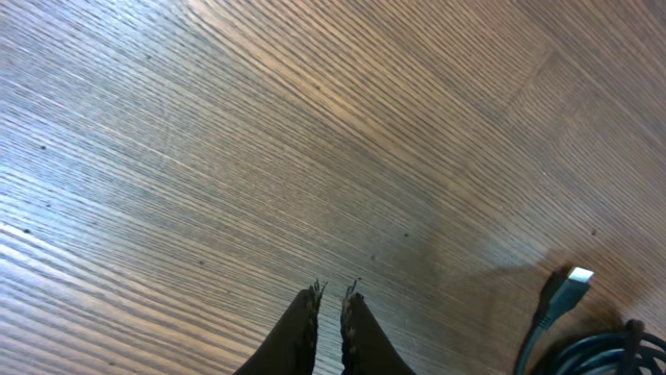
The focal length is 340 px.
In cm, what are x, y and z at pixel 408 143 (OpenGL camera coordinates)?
(4.0, 2.4, -18.0)

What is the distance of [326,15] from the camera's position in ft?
0.503

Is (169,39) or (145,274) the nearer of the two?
(169,39)

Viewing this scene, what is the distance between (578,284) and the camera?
0.235 meters

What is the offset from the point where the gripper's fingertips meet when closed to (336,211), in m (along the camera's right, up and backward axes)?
(0.003, 0.021, -0.088)

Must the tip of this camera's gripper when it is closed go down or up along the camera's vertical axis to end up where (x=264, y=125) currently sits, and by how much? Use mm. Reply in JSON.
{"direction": "up", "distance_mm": 64}

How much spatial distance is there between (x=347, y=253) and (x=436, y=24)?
0.128 metres

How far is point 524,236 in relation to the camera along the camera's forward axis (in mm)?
215

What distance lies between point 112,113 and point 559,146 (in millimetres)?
238

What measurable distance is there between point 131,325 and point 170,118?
11.4 cm

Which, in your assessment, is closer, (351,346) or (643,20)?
(351,346)

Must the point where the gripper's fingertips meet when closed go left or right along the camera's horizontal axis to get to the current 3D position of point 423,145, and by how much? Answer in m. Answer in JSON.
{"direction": "right", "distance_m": 0.049}

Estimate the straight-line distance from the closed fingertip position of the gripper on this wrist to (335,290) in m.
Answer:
0.106

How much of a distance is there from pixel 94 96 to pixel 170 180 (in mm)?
47

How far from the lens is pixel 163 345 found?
0.187 m

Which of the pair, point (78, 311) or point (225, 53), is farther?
point (78, 311)

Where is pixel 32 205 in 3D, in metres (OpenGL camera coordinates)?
(-0.137, -0.008, -0.152)

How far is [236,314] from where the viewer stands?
0.190 m

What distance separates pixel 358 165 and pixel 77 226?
0.139m

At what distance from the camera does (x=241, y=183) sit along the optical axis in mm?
168

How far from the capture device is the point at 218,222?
17.2cm

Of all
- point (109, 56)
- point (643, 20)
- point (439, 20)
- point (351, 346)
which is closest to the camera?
point (351, 346)

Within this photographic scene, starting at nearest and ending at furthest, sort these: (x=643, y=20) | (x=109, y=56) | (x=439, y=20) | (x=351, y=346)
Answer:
(x=351, y=346) < (x=109, y=56) < (x=439, y=20) < (x=643, y=20)

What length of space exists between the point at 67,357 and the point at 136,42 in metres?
0.166

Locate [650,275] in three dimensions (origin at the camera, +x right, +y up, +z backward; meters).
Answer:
(0.237, -0.065, -0.250)

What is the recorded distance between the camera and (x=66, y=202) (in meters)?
0.154

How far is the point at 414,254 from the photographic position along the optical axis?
0.662ft
